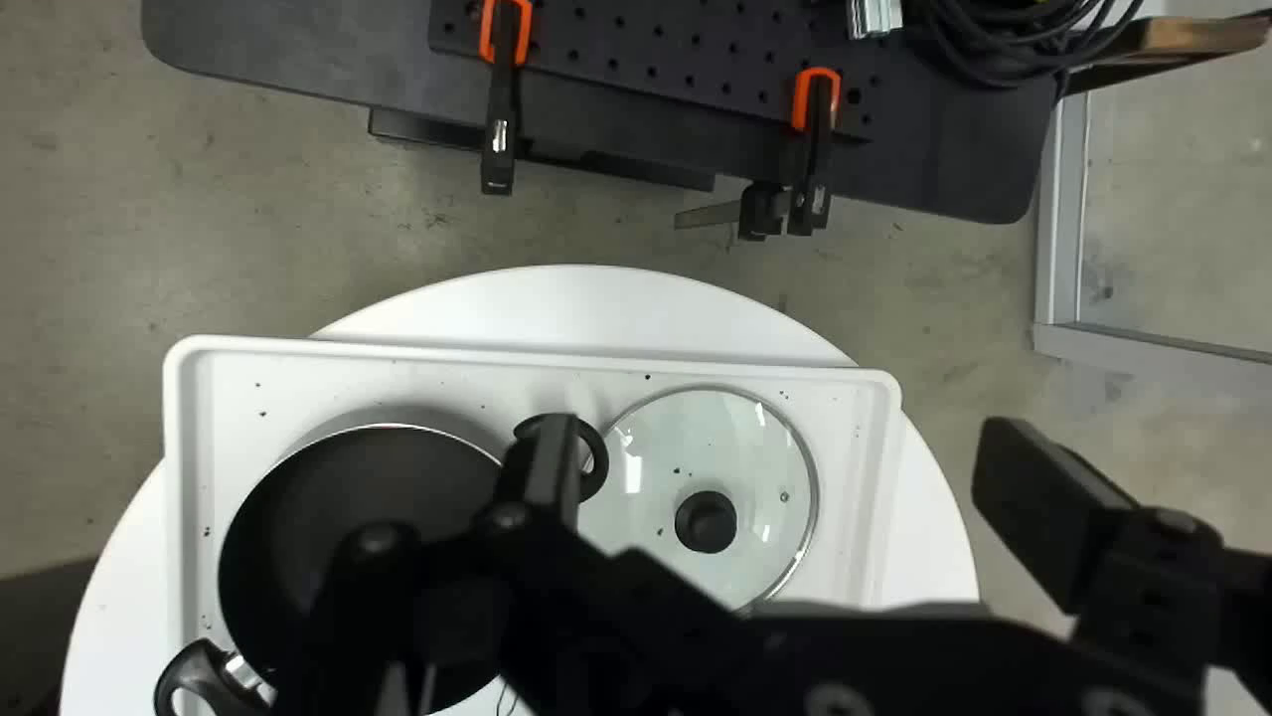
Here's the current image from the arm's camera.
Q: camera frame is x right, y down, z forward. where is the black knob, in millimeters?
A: (63, 146, 685)
